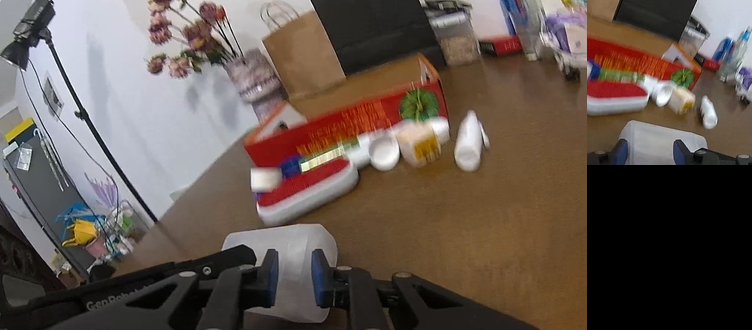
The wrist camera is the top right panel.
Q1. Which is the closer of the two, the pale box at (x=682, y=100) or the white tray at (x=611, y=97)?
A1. It's the white tray.

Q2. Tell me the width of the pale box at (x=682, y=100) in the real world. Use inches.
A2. Something like 2.0 in.

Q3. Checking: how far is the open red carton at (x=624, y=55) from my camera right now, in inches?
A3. 15.1 in.

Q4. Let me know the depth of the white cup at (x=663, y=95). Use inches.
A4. I'd estimate 15.3 in.

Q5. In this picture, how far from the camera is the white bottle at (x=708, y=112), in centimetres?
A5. Around 38.6 cm.

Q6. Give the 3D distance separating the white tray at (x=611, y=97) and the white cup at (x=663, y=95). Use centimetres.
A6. 13.3 cm

